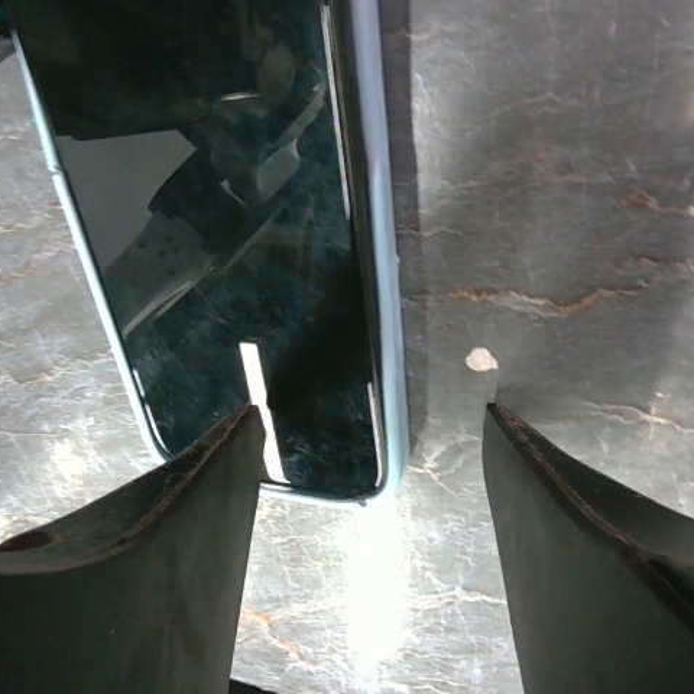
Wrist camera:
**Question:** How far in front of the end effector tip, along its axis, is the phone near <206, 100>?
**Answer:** 1.3 in

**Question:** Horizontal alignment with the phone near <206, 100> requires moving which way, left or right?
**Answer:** left

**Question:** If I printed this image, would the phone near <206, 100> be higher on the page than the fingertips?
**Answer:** yes

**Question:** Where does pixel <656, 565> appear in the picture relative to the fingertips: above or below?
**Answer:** below

